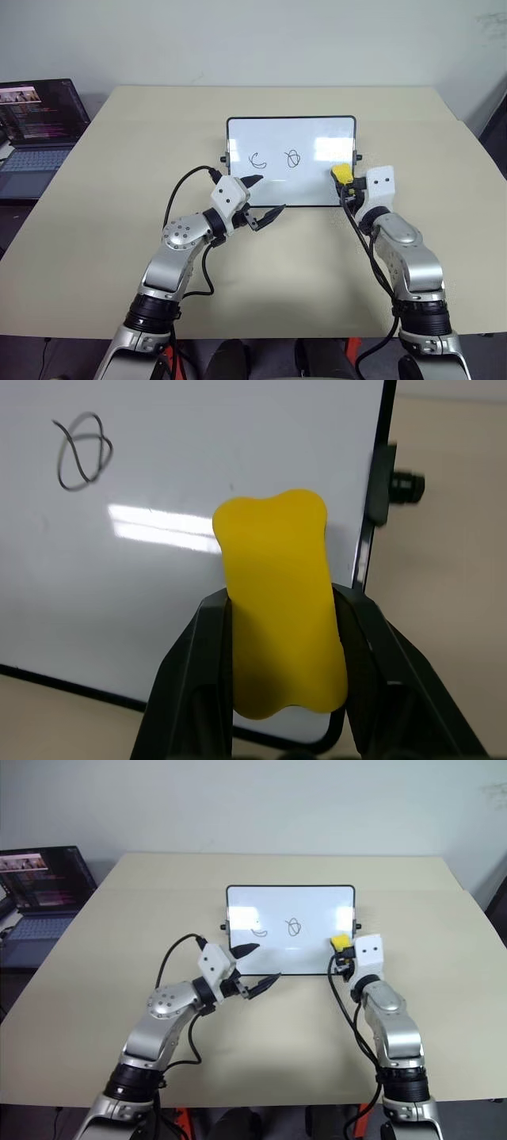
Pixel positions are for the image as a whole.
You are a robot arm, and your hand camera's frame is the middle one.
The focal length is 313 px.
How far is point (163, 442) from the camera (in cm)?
14.7
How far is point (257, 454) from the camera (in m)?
0.14
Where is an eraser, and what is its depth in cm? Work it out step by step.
Pixel: (280, 605)
Edges: (268, 497), (291, 705)
Size in pixels = sqrt((291 - 268)^2 + (705 - 497)^2) = 209 px
Actual size: about 6.2 cm
Depth = focal length * actual size / size in pixels = 313 * 6.2 / 209 = 9.3 cm
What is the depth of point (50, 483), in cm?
15.2
